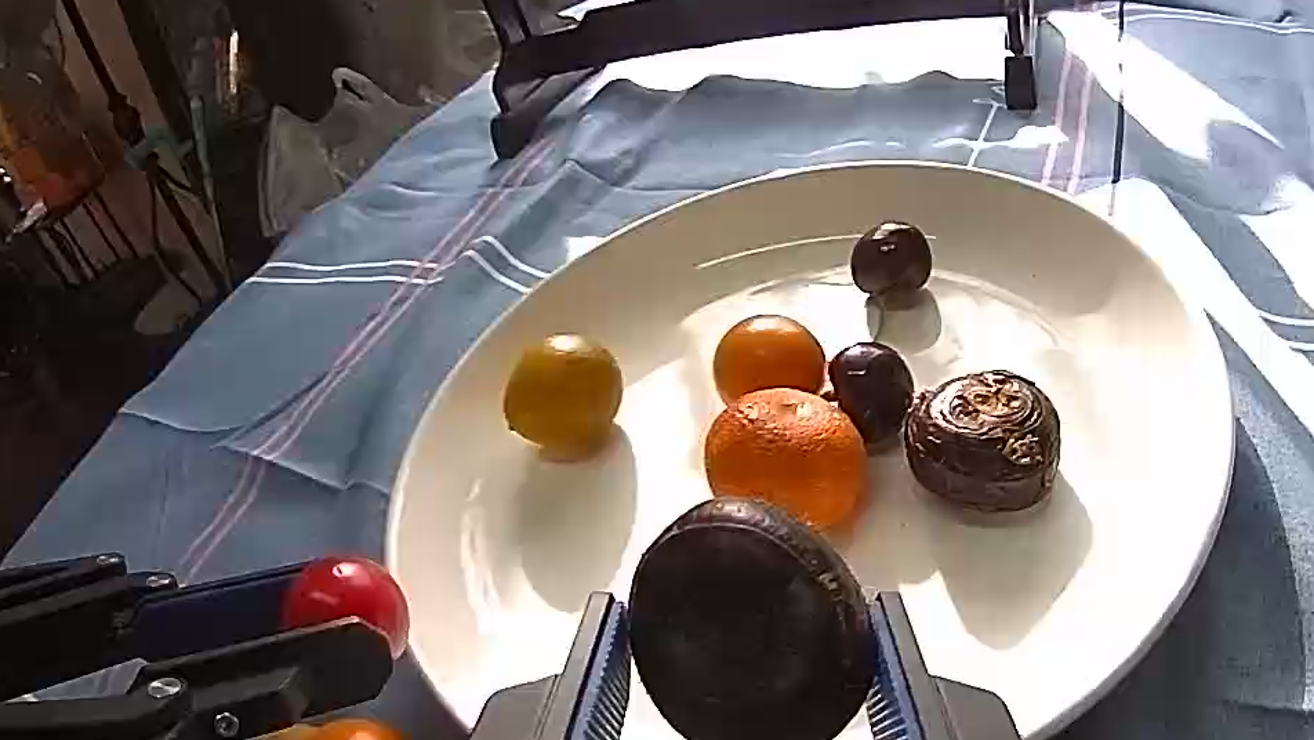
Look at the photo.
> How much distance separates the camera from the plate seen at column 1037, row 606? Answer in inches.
Roughly 8.0 inches.
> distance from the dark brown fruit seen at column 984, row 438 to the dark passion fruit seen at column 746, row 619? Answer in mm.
Roughly 125 millimeters.
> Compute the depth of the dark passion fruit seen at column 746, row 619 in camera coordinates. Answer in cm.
Roughly 11.0 centimeters.
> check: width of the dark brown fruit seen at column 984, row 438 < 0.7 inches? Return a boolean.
False
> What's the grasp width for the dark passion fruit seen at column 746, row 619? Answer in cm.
Roughly 3.3 centimeters.
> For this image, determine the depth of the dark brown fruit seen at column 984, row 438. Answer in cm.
Roughly 21.7 centimeters.
